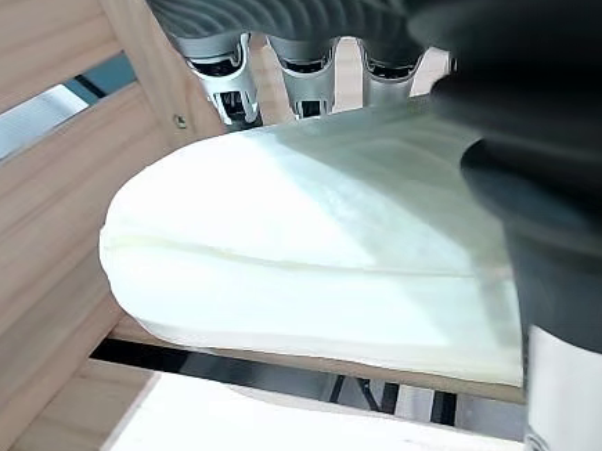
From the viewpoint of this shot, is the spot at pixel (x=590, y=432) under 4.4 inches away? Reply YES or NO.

YES

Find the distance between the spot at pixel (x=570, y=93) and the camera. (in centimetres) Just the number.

4.7

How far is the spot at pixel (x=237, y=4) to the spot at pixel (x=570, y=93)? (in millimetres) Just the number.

58

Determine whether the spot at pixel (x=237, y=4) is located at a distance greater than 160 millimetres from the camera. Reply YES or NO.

NO

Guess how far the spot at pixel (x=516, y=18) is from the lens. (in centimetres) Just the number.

4.8

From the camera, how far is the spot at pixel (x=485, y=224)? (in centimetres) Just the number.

9.1

